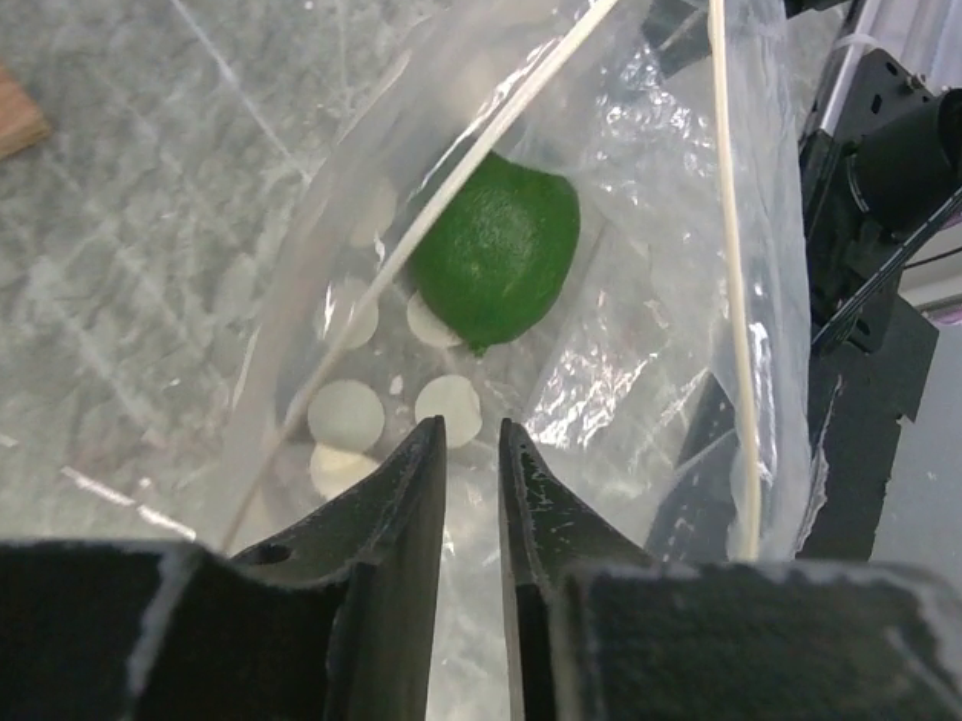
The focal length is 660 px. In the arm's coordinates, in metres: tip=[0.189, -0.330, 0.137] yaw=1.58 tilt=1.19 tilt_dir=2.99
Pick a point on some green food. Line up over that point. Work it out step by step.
Green food: at (495, 253)
Where the gripper would land: (368, 478)
Gap right in the image ≈ 0.033 m
Gap up in the image ≈ 0.081 m
Image right, in the arm's axes = (cos(yaw), sin(yaw)) = (cos(1.58), sin(1.58)) = (-0.009, 1.000)
Image up, in the arm's axes = (-sin(yaw), cos(yaw)) = (-1.000, -0.009)
Move = gap right × image right + gap up × image up = 0.033 × (-0.009, 1.000) + 0.081 × (-1.000, -0.009) = (-0.081, 0.032) m
New position = tip + move = (0.189, -0.330) + (-0.081, 0.032) = (0.108, -0.298) m
Distance to move = √((-0.081)² + 0.032²) = 0.087 m
Lined up already (within 0.02 m)? 0.087 ≥ 0.02, so no
